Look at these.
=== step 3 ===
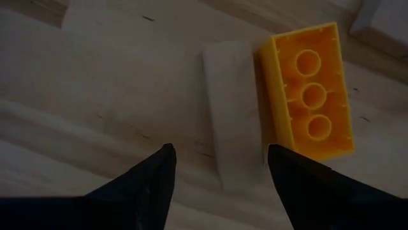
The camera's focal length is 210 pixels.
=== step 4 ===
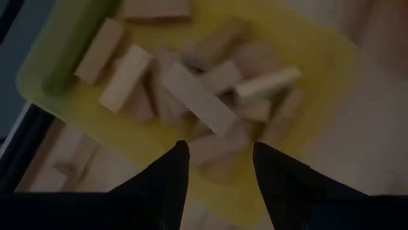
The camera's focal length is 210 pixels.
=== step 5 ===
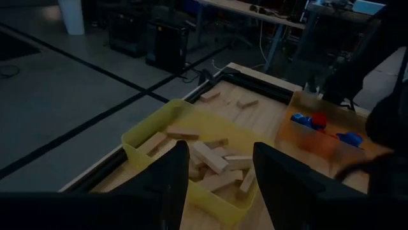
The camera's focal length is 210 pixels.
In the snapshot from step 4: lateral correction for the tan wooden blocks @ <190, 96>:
left
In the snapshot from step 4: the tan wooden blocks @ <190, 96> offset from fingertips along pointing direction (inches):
3.3
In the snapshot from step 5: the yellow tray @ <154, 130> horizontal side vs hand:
left
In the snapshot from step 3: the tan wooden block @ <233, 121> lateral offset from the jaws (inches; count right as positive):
0.2
